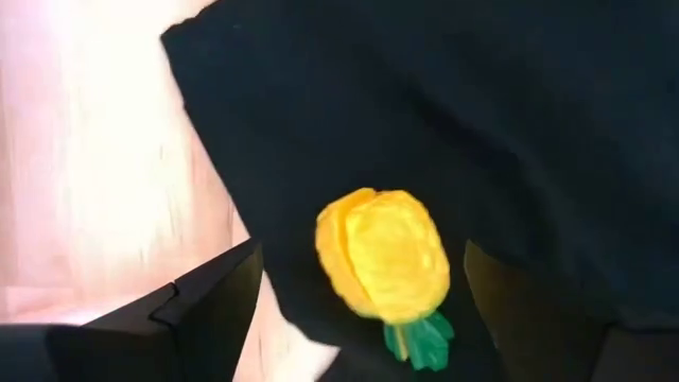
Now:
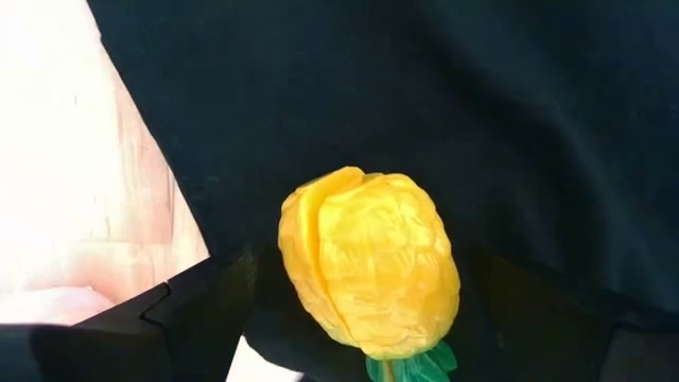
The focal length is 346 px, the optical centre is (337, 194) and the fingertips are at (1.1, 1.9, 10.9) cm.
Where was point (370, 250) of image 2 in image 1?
[383, 244]
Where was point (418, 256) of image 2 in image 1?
[417, 246]
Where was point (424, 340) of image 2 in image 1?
[425, 307]
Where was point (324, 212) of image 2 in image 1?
[349, 219]
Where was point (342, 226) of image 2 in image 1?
[362, 227]
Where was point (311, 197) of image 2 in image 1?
[339, 210]
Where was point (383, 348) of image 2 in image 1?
[396, 313]
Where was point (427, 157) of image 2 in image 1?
[421, 178]
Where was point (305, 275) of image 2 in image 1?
[336, 262]
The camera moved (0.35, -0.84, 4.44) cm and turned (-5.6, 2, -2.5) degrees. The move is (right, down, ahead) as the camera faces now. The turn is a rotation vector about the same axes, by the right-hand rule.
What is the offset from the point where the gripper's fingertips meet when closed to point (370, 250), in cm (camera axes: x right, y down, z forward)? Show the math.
In image 1: (383, 244)
Lens distortion: small
Without the rotation = (383, 244) rotated by (5.6, -2, 2.5) degrees = (369, 211)
Disparity in y = 211 - 250 = -39 px
Pixels from centre = 211 - 194 = 17 px
Depth = (focal length * move down - pixels from centre * move ahead) / disparity = (346 * (-0.84) - 17 * 4.44) / (-39) = (-290.64 - 75.48) / (-39) = -366.12 / (-39) = 9.4 cm
Right of the camera = (x - centre x) * depth / focal length = (370 - 337) * 9.4 / 346 = 0.9 cm
Down from the camera = (y - centre y) * depth / focal length = (250 - 194) * 9.4 / 346 = 1.5 cm
From the fingertips = (right, down, depth) - fingertips = (0.9, 1.5, 9.4) - (1.1, 1.9, 10.9) = (-0.2, -0.4, -1.5) cm
Would closing now pinch that exact spot? yes
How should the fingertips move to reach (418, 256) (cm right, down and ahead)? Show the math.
In image 1: (417, 246)
Lens distortion: small
Without the rotation = (417, 246) rotated by (5.6, -2, 2.5) degrees = (402, 215)
Disparity in y = 215 - 256 = -41 px
Pixels from centre = 215 - 194 = 21 px
Depth = (focal length * move down - pixels from centre * move ahead) / disparity = (346 * (-0.84) - 21 * 4.44) / (-41) = (-290.64 - 93.24) / (-41) = -383.88 / (-41) = 9.4 cm
Right of the camera = (x - centre x) * depth / focal length = (418 - 337) * 9.4 / 346 = 2.2 cm
Down from the camera = (y - centre y) * depth / focal length = (256 - 194) * 9.4 / 346 = 1.7 cm
From the fingertips = (right, down, depth) - fingertips = (2.2, 1.7, 9.4) - (1.1, 1.9, 10.9) = (1.1, -0.2, -1.5) cm
Would closing now pinch that exact spot? yes
